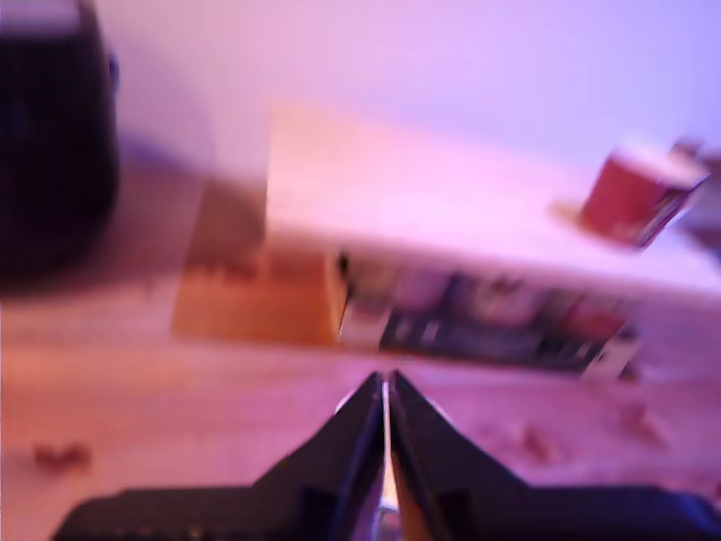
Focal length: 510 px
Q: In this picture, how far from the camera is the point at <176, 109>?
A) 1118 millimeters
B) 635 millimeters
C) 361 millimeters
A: B
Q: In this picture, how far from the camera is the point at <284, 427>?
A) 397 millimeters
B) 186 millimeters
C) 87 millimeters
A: A
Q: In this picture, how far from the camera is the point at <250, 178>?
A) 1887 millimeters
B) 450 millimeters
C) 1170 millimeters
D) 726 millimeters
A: D
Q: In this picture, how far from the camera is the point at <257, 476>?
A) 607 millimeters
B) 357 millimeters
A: B
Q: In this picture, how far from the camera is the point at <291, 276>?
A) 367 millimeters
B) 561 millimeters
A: B
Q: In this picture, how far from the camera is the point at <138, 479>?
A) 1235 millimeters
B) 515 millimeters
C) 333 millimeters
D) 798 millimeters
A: C
